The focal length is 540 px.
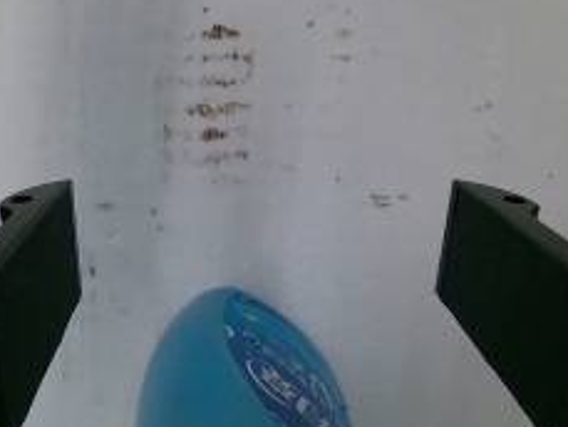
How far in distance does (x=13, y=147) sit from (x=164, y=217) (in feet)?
0.260

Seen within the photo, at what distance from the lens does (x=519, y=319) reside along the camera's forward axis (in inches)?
3.62

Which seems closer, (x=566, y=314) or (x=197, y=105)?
(x=566, y=314)

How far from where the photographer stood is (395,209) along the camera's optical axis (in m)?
0.248

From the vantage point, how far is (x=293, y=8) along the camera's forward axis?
0.237m

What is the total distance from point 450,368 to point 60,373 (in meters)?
0.184

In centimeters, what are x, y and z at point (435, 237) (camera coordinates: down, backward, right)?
(1.0, -25.0, 6.6)

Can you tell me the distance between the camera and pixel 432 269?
251mm

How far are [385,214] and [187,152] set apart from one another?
0.306 ft

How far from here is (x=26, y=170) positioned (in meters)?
0.241

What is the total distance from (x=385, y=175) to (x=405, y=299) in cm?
5.7

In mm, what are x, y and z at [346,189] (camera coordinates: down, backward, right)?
(-11, -246, 27)

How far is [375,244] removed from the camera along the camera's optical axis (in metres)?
0.250

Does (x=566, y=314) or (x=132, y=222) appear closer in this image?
(x=566, y=314)

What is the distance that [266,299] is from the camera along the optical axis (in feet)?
0.823

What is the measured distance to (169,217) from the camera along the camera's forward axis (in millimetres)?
246

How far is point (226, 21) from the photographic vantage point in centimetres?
23.7

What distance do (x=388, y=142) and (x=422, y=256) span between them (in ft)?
0.175

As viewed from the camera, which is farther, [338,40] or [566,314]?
[338,40]

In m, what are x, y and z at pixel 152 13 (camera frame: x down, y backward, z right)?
(-0.090, -0.235, -0.059)

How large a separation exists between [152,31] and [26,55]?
0.199 feet
